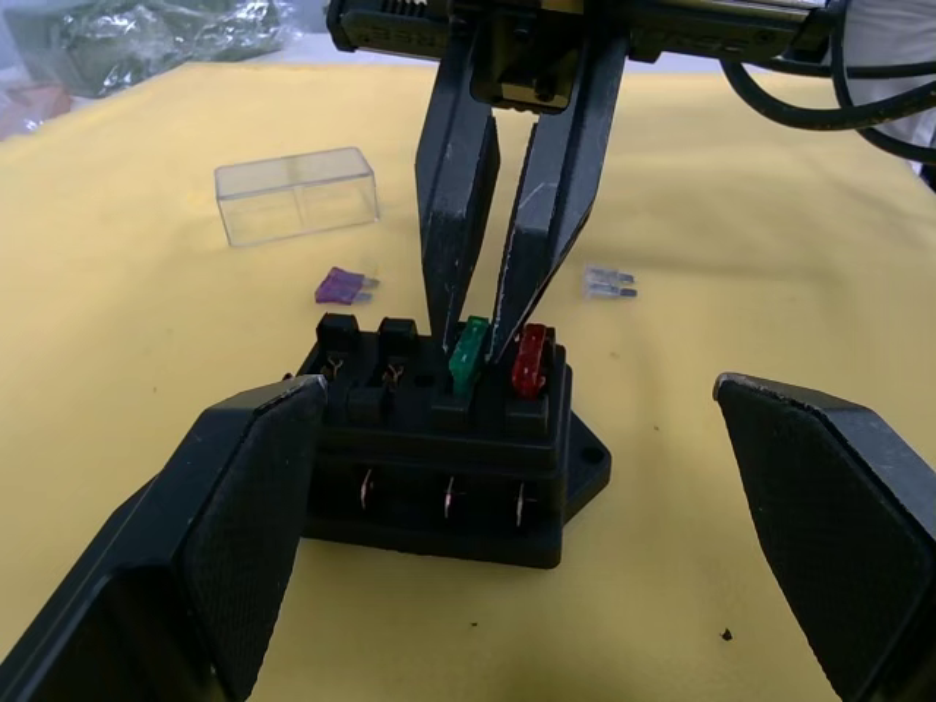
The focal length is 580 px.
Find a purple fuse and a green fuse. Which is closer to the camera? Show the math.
Purple fuse: pixel (342, 285), depth ≈ 21.0 cm
Green fuse: pixel (465, 359), depth ≈ 12.2 cm
Depths: 12.2 < 21.0
Closer: green fuse
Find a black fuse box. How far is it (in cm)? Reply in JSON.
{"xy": [478, 476], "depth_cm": 11.6}
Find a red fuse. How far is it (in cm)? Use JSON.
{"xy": [528, 379], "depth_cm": 11.6}
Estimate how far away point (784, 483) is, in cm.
8.1
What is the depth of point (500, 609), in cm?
11.5
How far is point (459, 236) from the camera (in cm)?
12.1
